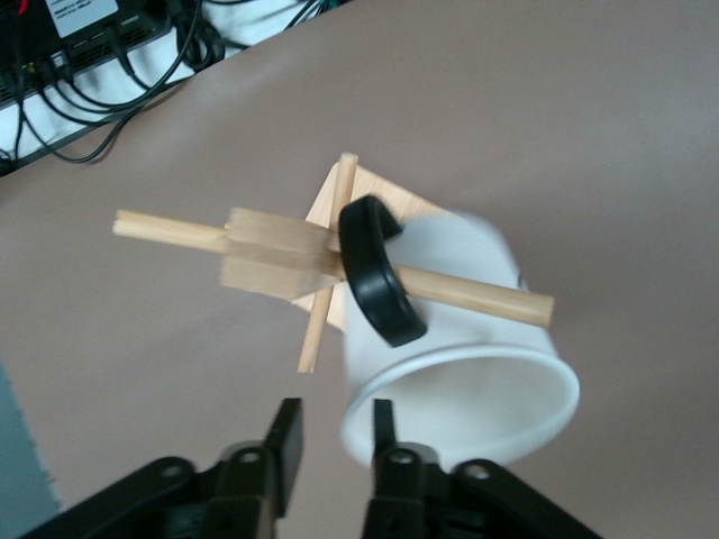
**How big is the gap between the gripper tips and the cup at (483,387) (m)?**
0.083

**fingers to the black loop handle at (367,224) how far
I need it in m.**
0.082

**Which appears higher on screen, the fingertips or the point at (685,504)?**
the fingertips

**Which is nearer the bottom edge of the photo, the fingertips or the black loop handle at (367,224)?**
the fingertips

